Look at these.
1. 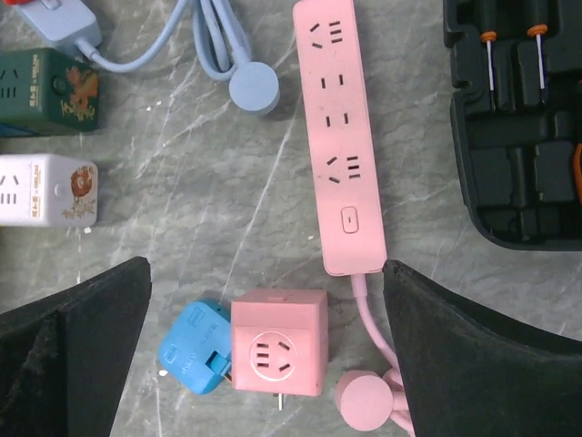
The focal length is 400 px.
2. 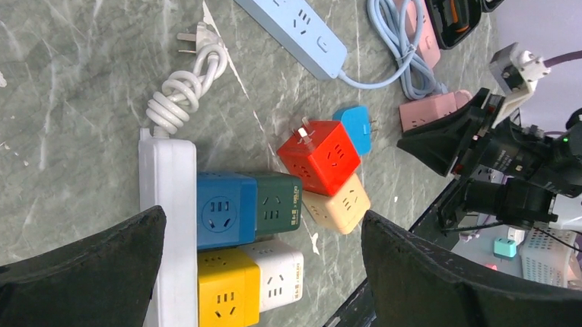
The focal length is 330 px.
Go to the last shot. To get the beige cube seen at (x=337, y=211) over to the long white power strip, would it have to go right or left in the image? Left.
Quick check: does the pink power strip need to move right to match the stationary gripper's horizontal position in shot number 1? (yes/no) No.
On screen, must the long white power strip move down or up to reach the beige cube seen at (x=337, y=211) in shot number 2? Down.
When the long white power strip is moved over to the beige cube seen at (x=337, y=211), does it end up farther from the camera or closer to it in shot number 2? Farther.
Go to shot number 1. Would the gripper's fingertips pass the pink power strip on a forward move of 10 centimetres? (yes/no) No.
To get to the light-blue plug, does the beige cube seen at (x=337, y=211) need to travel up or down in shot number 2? Up.
